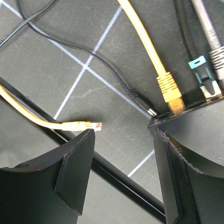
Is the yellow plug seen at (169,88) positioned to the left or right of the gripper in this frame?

right

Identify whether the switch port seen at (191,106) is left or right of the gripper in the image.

right

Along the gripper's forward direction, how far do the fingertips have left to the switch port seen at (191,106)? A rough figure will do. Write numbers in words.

nineteen millimetres

